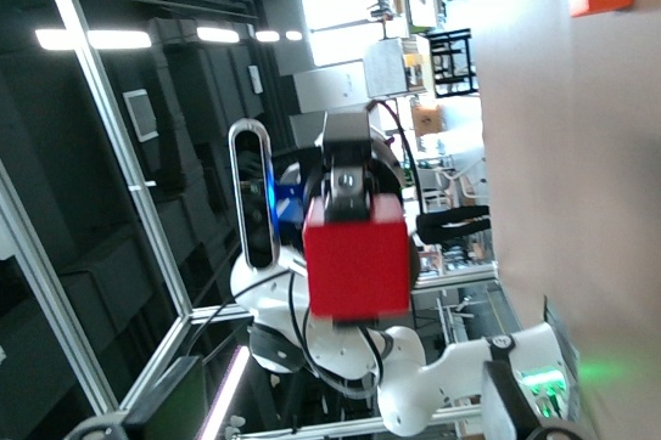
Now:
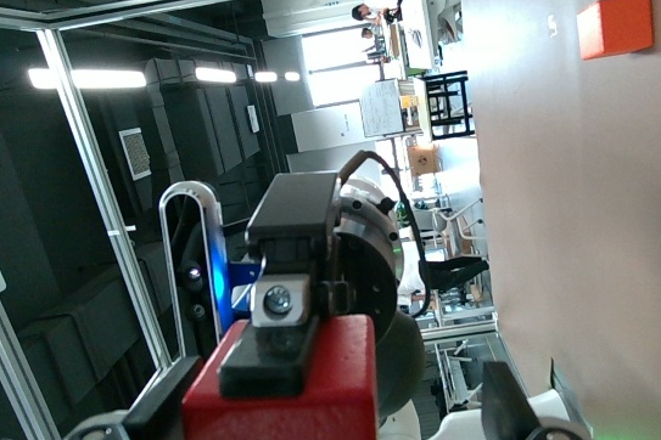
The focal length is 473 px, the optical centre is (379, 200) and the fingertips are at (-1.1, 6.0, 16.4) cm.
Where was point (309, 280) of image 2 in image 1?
[362, 171]
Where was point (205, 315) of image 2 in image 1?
[262, 220]
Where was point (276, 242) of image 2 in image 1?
[341, 150]
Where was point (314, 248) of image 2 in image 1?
[363, 154]
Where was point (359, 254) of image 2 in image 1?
[380, 170]
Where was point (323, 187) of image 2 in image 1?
[363, 118]
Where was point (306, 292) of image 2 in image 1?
[362, 176]
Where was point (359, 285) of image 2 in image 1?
[383, 186]
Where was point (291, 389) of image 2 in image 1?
[364, 216]
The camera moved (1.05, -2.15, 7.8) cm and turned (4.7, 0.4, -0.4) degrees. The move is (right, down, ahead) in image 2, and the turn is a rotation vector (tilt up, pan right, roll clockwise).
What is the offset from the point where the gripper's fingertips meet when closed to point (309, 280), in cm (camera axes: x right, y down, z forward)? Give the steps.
Match in image 1: (362, 171)
Lens distortion: small
Without the rotation = (362, 171) rotated by (-4.7, -0.4, 0.4) degrees = (359, 210)
Shift in y = 210 - 280 = -70 px
Pixels from centre = 210 - 200 = 10 px
Depth = (focal length * move down - pixels from centre * move ahead) / shift = (473 * (-2.15) - 10 * 7.8) / (-70) = (-1016.95 - 78) / (-70) = -1094.95 / (-70) = 15.6 cm
Right of the camera = (x - centre x) * depth / focal length = (309 - 379) * 15.6 / 473 = -2.3 cm
Down from the camera = (y - centre y) * depth / focal length = (280 - 200) * 15.6 / 473 = 2.6 cm
From the fingertips = (right, down, depth) - fingertips = (-2.3, 2.6, 15.6) - (-1.1, 6.0, 16.4) = (-1.2, -3.4, -0.8) cm
If I closed now, would that point be between the fingertips? no
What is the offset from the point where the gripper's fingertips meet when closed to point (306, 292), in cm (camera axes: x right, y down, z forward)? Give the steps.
Match in image 1: (362, 176)
Lens distortion: small
Without the rotation = (362, 176) rotated by (-4.7, -0.4, 0.4) degrees = (359, 215)
Shift in y = 215 - 292 = -77 px
Pixels from centre = 215 - 200 = 15 px
Depth = (focal length * move down - pixels from centre * move ahead) / shift = (473 * (-2.15) - 15 * 7.8) / (-77) = (-1016.95 - 117) / (-77) = -1133.95 / (-77) = 14.7 cm
Right of the camera = (x - centre x) * depth / focal length = (306 - 379) * 14.7 / 473 = -2.3 cm
Down from the camera = (y - centre y) * depth / focal length = (292 - 200) * 14.7 / 473 = 2.9 cm
From the fingertips = (right, down, depth) - fingertips = (-2.3, 2.9, 14.7) - (-1.1, 6.0, 16.4) = (-1.2, -3.1, -1.7) cm
If I closed now, would that point be between the fingertips? no
